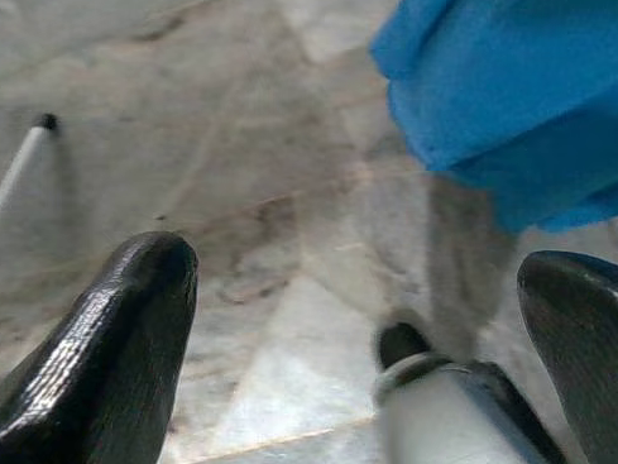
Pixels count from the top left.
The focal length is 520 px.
Which has more distance from the camera: the surface at (301,171) or the surface at (57,333)?
Answer: the surface at (301,171)
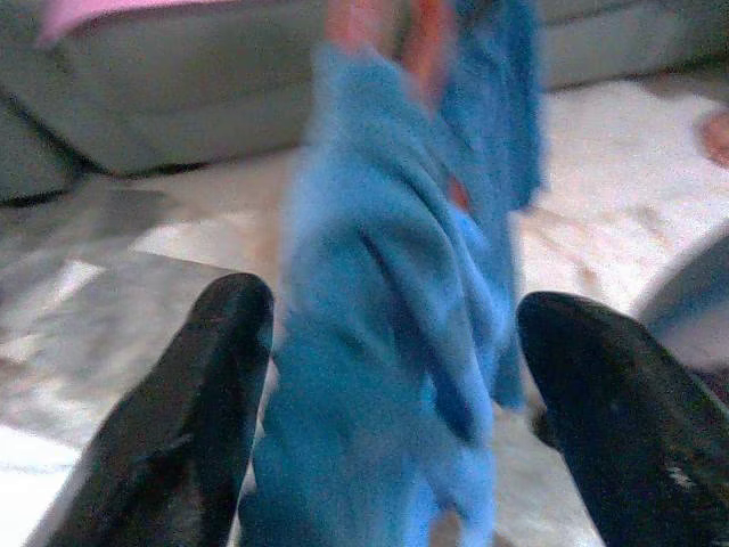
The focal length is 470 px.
Which has more distance from the camera: the surface at (117,139) or the surface at (201,512)?
Answer: the surface at (117,139)
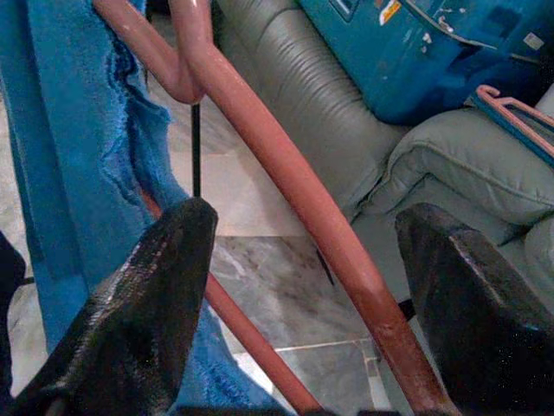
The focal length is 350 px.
Which has more distance from the camera: the surface at (344,86) or the surface at (497,133)?
Answer: the surface at (344,86)
